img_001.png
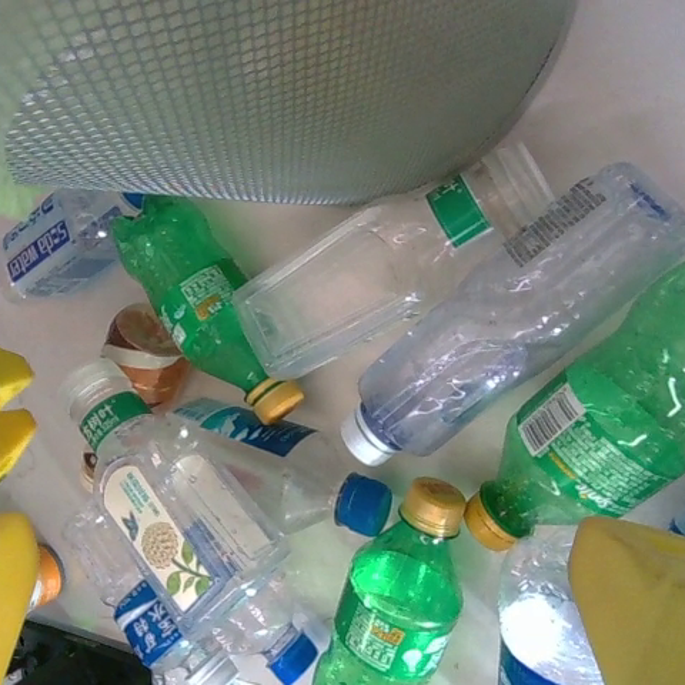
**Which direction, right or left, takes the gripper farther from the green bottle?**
Left

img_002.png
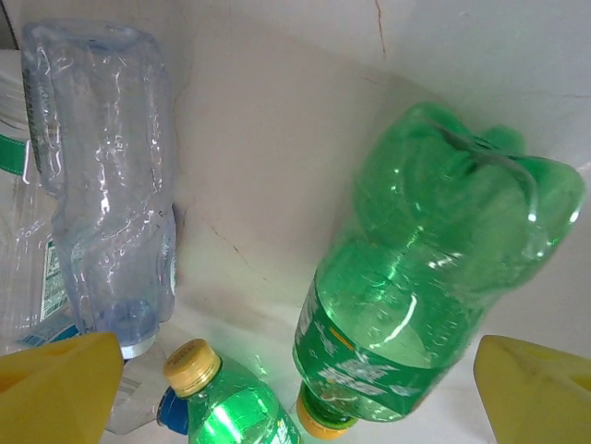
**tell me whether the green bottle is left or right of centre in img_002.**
Right

